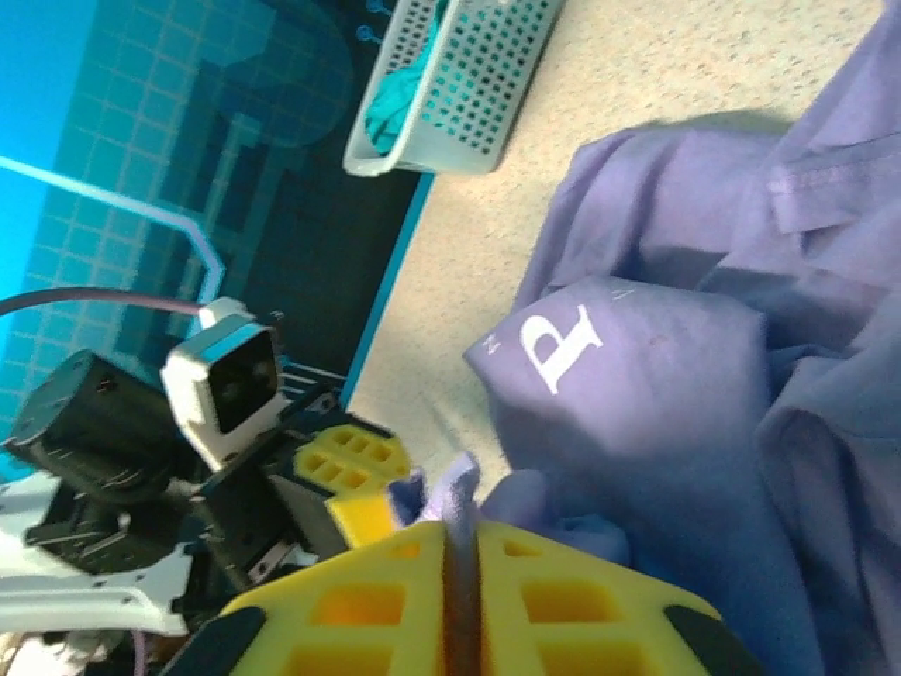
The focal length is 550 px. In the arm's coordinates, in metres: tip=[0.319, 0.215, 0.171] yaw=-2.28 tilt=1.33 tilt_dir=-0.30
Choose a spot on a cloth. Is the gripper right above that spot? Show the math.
Cloth: at (693, 359)
Where the gripper would land: (889, 626)
Error right in the picture ≈ -0.011 m
Error up in the picture ≈ 0.085 m
Picture right, in the arm's axes = (cos(yaw), sin(yaw)) = (cos(-2.28), sin(-2.28)) = (-0.651, -0.759)
Picture up, in the arm's axes = (-sin(yaw), cos(yaw)) = (0.759, -0.651)
Move = error right × picture right + error up × picture up = -0.011 × (-0.651, -0.759) + 0.085 × (0.759, -0.651) = (0.072, -0.047) m
Goal = tip + move = (0.319, 0.215) + (0.072, -0.047) = (0.391, 0.168) m
Length of the move = √(0.072² + (-0.047)²) = 0.086 m
Lined up (within 0.02 m)? 0.086 ≥ 0.02, so no
